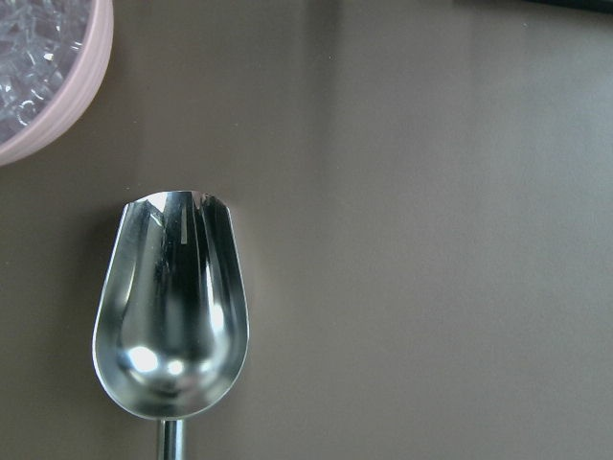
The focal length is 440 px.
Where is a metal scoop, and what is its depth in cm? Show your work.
Pixel: (170, 331)
Endpoints: (154, 418), (199, 192)
Apparent span = sqrt((199 - 154)**2 + (418 - 192)**2) = 230 px
Physical span ~ 14.7 cm
Depth = focal length * physical span / apparent span = 440 * 14.7 / 230 = 28.1 cm
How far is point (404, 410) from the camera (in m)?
0.33
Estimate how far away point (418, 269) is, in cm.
32.4
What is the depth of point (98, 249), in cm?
31.1
